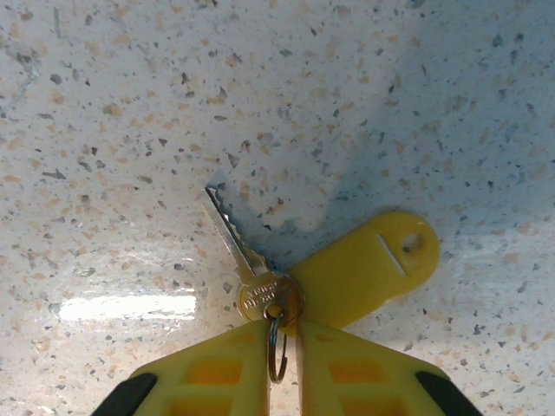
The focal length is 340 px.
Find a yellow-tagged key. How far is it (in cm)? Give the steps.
Location: (386, 257)
Edge pixels: (306, 302), (433, 231)
Span in pixels = sqrt((433 - 306)^2 + (302 - 231)^2) = 145 px
Real span ≈ 3.9 cm
Depth = focal length * real span / span in pixels = 340 * 3.9 / 145 = 9.1 cm
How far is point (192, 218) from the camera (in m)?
0.087
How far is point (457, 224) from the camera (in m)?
0.089
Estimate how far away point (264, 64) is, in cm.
7.7
